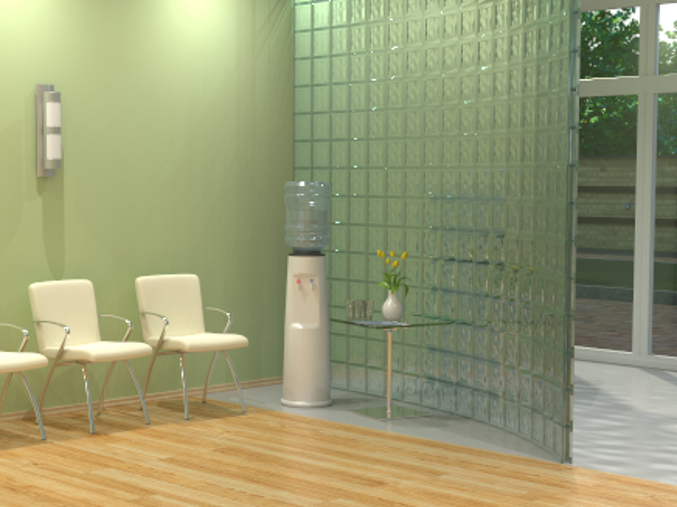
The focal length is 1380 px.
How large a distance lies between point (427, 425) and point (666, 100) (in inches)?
156

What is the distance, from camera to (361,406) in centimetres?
921

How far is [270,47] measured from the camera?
10.0 m

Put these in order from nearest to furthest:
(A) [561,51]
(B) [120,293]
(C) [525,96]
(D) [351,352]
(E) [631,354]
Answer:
(A) [561,51], (C) [525,96], (B) [120,293], (D) [351,352], (E) [631,354]

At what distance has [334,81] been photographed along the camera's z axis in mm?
9877

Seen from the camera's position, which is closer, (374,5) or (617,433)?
(617,433)

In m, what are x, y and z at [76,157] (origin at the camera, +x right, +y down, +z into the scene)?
(-1.70, -0.62, 8.87)

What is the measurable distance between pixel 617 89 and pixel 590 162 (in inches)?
25.2

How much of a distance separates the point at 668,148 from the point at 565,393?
4.19 meters

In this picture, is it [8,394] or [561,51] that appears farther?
[8,394]

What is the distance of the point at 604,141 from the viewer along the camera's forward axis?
11477 mm

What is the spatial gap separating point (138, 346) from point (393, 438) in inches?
65.5

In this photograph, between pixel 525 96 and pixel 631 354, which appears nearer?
pixel 525 96

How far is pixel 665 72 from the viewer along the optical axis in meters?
11.1

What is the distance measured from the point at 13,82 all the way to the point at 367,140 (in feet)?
8.22

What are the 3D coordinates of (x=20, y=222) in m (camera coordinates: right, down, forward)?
(-2.00, -0.20, 8.59)

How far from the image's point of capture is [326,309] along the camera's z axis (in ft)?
30.3

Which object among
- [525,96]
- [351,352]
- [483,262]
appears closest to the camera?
[525,96]

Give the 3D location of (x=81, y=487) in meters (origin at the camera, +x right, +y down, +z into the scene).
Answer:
(-1.28, 1.16, 6.76)

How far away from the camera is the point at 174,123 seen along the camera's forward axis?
30.9 feet

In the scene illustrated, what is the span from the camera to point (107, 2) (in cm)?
899

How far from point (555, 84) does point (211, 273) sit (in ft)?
10.3

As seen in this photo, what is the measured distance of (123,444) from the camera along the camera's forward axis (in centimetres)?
787
